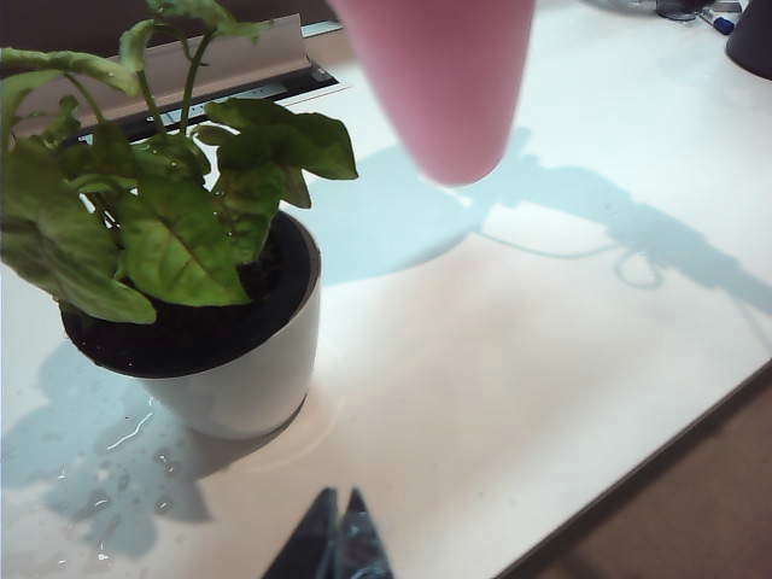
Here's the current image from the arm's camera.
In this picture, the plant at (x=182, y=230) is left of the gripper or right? left
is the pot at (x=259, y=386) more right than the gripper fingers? no
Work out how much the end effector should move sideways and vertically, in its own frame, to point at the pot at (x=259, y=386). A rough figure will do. left: 70mm / down: 120mm
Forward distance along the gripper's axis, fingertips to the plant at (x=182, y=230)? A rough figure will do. 135mm
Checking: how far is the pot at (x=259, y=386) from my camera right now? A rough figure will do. 313mm
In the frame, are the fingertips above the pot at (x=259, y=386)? no
